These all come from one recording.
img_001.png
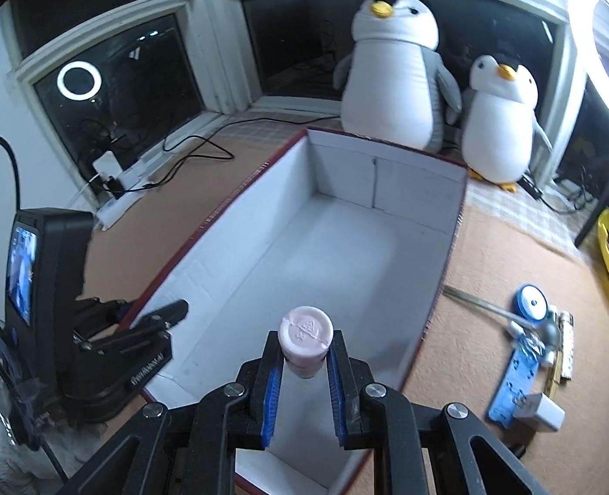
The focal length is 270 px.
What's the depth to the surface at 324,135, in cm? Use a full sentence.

The range from the camera to the surface at 324,135 is 28.6 cm.

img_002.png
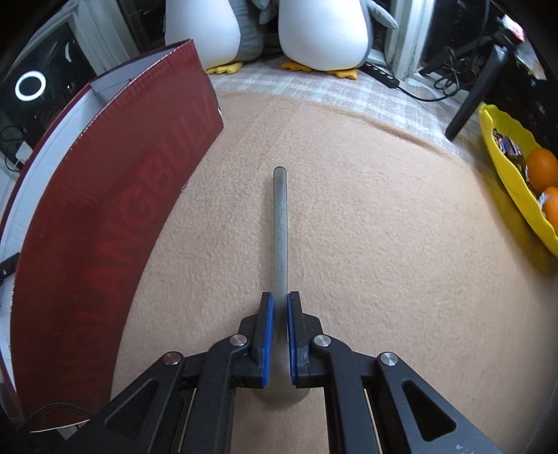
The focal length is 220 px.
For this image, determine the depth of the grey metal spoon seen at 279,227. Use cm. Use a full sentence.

The grey metal spoon seen at 279,227 appears at a camera distance of 14.3 cm.

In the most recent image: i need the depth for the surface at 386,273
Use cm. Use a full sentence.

Along the camera's viewing axis, the surface at 386,273 is 13.2 cm out.

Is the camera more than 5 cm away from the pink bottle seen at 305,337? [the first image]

Yes

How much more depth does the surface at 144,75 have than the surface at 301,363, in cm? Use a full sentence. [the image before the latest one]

From the camera, the surface at 144,75 is more distant than the surface at 301,363 by 32.7 cm.

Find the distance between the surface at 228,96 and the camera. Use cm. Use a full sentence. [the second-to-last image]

The distance from the camera to the surface at 228,96 comes out to 59.4 cm.

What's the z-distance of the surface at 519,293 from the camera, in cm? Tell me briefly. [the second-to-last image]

The depth of the surface at 519,293 is 22.2 cm.

